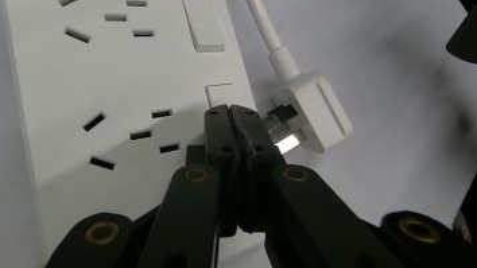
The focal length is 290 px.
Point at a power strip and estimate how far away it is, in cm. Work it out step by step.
Location: (125, 53)
Endpoints: (21, 112), (245, 74)
Apparent span = sqrt((245 - 21)^2 + (112 - 74)^2) = 227 px
True span: about 8.3 cm
Depth = focal length * true span / apparent span = 290 * 8.3 / 227 = 10.6 cm
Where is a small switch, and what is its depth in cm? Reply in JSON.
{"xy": [208, 37], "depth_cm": 11.7}
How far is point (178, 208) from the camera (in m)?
0.060
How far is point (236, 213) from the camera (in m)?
0.078
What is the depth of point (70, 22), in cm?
9.9
